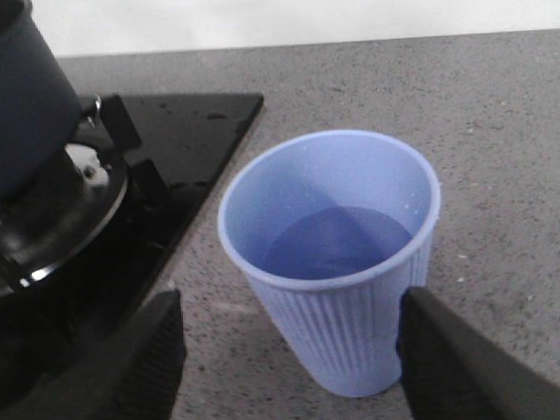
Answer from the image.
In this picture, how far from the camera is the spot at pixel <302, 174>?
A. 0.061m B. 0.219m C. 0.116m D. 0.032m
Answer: B.
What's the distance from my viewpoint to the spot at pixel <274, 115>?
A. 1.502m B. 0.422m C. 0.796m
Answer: B.
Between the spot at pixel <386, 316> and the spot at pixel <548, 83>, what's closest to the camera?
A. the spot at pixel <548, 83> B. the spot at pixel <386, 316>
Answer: B.
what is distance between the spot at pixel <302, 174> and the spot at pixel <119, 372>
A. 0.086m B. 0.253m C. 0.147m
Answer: C.
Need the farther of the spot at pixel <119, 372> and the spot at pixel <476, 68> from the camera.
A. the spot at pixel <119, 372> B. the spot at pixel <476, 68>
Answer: B.
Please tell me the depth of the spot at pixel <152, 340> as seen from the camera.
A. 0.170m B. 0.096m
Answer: B.
